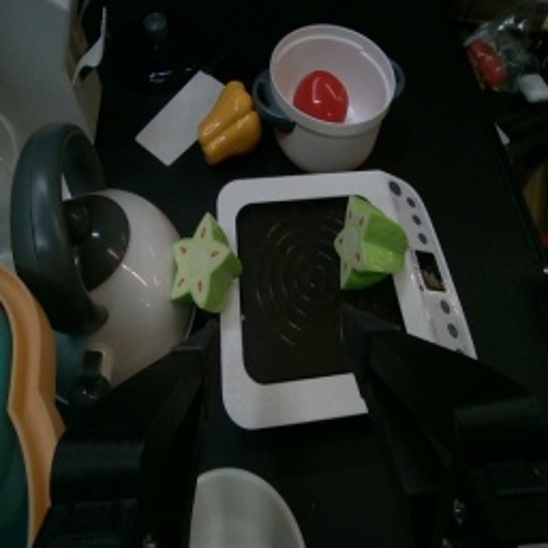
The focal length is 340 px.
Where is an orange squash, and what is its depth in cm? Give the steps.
Position in the image: (232, 125)
Edge pixels: (197, 133), (255, 110)
Apparent size = √((255 − 197)² + (133 − 110)²) = 62 px
True size ≈ 5.6 cm
Distance = focal length × true size / apparent size = 340 × 5.6 / 62 = 30.7 cm
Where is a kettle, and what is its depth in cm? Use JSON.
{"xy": [86, 236], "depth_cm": 19.8}
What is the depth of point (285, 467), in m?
0.226
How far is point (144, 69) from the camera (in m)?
0.380
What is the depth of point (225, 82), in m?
0.386
